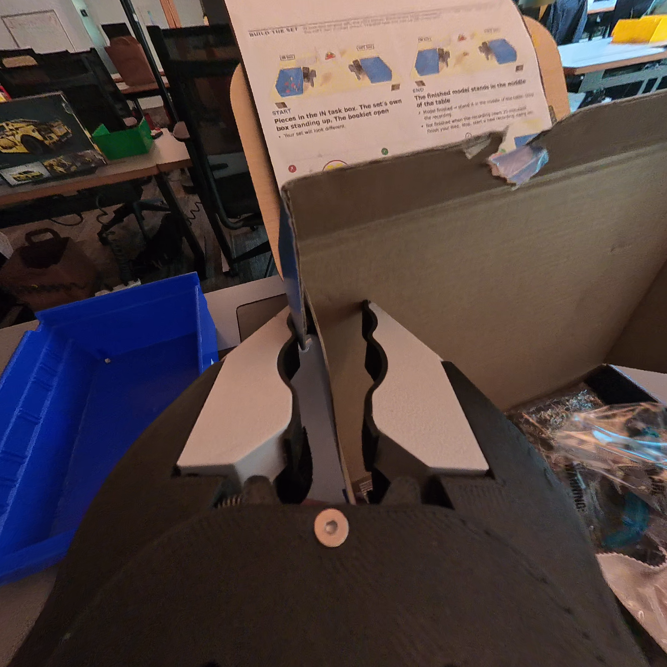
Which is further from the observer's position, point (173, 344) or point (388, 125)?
point (173, 344)

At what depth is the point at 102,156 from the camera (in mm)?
1286

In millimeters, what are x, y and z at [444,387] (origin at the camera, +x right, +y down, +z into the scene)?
(33, 16, 83)

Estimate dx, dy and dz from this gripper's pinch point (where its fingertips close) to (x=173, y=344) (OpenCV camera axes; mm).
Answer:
(-259, 34, 302)

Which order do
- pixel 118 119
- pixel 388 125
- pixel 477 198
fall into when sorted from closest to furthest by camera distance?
pixel 477 198, pixel 388 125, pixel 118 119

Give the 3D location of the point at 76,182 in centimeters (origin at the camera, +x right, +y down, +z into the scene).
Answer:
(-108.8, -63.8, 118.6)

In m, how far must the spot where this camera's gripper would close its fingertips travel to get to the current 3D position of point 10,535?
0.379

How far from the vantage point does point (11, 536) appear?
261mm

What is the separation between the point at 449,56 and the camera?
0.874 ft

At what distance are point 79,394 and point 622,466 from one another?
0.607 metres

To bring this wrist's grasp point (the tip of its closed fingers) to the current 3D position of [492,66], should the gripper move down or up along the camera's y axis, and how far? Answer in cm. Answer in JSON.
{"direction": "up", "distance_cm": 24.4}

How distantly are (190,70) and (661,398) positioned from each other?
1323mm

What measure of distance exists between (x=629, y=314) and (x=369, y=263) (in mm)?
276

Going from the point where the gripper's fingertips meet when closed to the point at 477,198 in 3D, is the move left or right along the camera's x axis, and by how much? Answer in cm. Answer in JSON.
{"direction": "right", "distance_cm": 6.8}

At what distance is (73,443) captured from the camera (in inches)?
13.81

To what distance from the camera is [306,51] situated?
24.8cm

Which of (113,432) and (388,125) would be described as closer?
(388,125)

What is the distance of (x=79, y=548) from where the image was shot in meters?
0.050

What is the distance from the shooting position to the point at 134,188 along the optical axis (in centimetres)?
132.4

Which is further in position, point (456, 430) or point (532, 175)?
point (532, 175)

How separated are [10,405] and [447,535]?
445 mm

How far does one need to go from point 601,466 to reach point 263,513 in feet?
1.000

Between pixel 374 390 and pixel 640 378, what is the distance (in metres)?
0.468

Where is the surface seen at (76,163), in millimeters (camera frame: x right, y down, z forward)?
(-1149, -761, 1253)

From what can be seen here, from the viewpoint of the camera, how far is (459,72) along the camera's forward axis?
0.876 feet

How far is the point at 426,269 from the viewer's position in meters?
0.147

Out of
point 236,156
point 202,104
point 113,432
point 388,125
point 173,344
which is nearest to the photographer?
point 388,125
